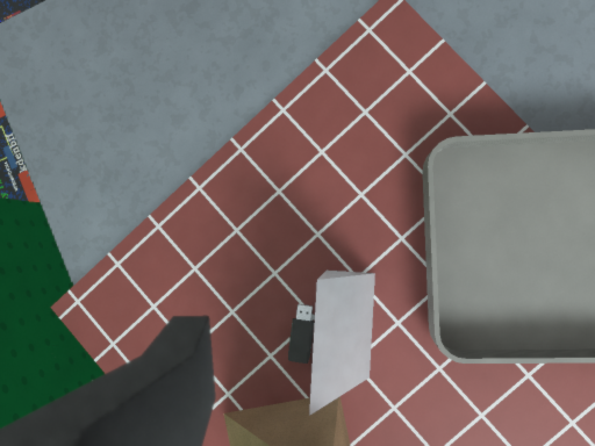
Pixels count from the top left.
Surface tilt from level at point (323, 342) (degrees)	69
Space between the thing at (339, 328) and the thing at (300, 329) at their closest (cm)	0.7
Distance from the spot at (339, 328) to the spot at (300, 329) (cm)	6.7
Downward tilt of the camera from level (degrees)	83
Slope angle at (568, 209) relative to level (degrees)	0
